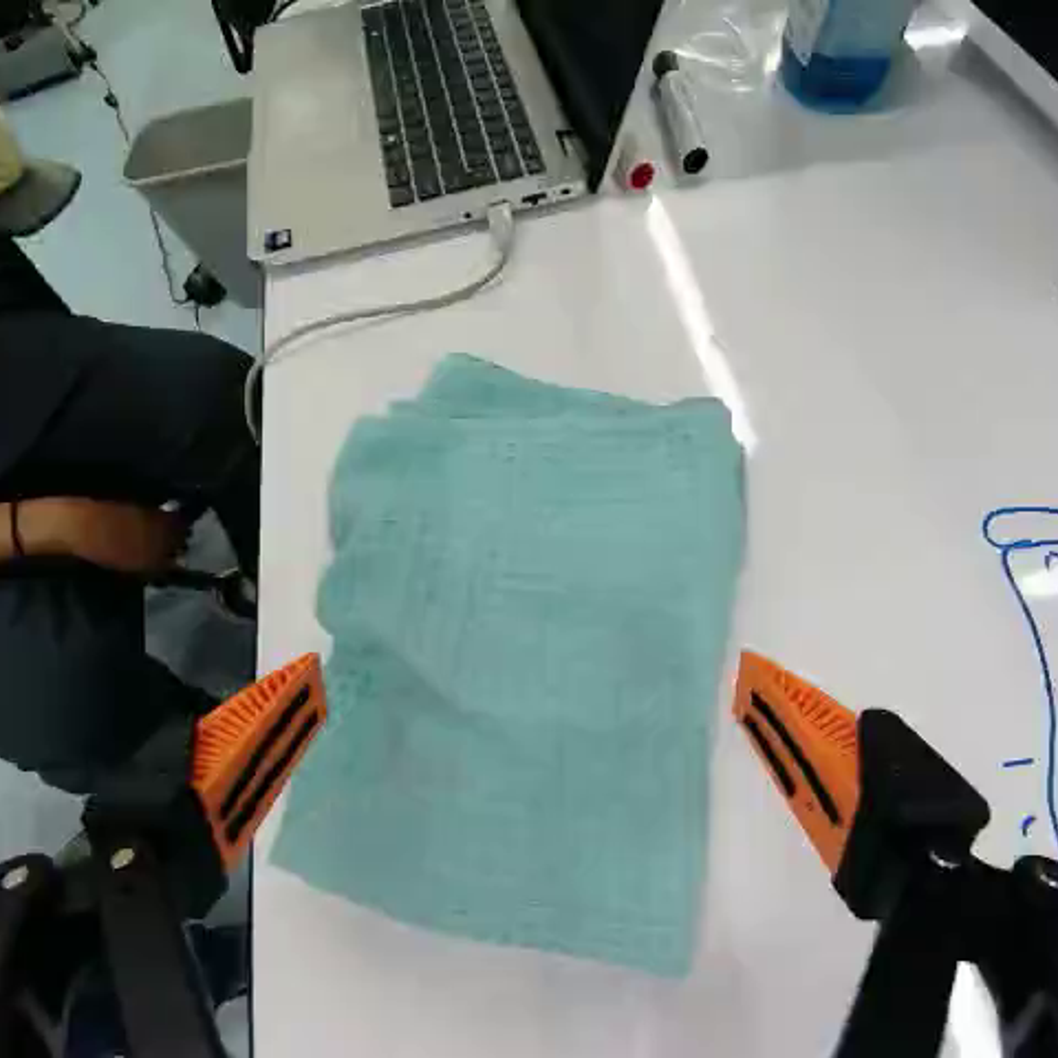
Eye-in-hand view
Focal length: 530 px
What would the towel near column 525, row 638 measure tip to tip in centimetres?
Answer: It's 23.6cm long.
Does a 40cm opening suffice to grasp the towel near column 525, row 638 across its width?
Answer: yes
Pick the nearer of the laptop near column 314, row 146 and the towel near column 525, row 638.
Answer: It looks like the towel is nearer.
What distance is there between the tabletop near column 856, row 441 and the towel near column 525, row 638 in centimetres?
Answer: approx 18.7cm
